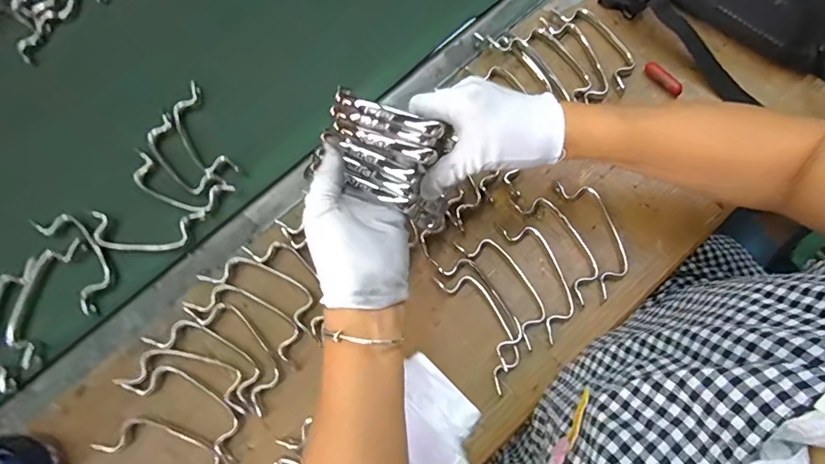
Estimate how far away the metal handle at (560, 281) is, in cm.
45.5
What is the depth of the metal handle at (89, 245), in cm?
47.0
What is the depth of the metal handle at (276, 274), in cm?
45.9
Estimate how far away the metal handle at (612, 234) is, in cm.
46.4
